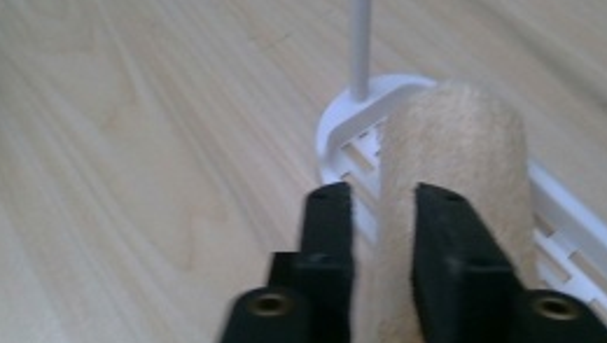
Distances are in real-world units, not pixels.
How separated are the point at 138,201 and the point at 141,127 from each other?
38 millimetres

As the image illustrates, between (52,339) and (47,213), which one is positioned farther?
(47,213)

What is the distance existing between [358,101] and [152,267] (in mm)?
104

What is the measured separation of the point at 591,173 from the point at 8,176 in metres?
0.246

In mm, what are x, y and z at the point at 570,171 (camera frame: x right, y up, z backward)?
(111, 0, -203)

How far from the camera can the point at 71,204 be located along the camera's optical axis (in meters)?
0.212

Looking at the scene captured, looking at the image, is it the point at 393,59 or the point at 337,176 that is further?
the point at 393,59

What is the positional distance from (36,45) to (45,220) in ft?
0.340

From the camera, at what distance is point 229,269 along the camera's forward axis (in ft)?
0.630

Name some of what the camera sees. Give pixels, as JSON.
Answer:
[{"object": "beige roll", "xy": [456, 141]}]

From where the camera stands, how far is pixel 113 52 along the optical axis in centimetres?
25.6

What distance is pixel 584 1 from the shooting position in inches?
10.00

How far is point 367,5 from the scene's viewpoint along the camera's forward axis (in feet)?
0.560

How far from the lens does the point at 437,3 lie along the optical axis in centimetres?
26.1

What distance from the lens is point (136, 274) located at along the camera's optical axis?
19.4 cm

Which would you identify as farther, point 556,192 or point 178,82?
point 178,82

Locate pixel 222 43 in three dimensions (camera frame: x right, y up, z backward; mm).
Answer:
(-39, 63, -255)

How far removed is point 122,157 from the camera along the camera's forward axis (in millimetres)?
223
